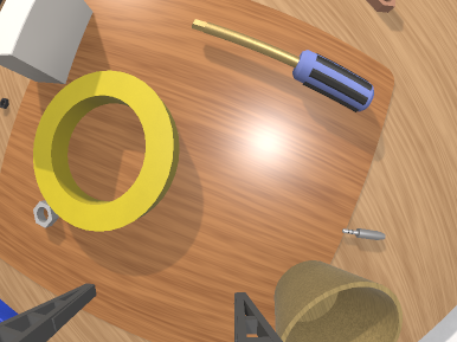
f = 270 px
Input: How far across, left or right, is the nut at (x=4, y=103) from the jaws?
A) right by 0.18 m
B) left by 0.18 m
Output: B) left by 0.18 m
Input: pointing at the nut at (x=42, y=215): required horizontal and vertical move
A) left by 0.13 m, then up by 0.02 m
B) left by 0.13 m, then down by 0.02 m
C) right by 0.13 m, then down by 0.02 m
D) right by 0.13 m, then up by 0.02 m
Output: A) left by 0.13 m, then up by 0.02 m
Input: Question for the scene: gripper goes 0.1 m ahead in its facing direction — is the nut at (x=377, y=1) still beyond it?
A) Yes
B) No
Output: B) No
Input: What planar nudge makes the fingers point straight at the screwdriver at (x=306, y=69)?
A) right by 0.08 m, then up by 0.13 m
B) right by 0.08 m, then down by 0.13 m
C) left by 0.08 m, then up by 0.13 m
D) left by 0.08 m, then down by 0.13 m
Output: A) right by 0.08 m, then up by 0.13 m
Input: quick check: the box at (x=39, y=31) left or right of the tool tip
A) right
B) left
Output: B) left
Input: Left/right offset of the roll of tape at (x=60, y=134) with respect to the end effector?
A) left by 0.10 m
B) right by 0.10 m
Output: A) left by 0.10 m
